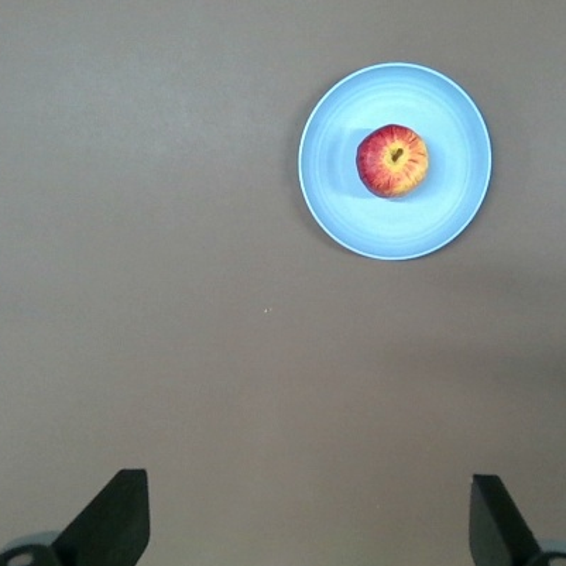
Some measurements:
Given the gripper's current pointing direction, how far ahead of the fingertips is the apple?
0.368 m
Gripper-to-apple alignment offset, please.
right: 0.054 m; up: 0.166 m
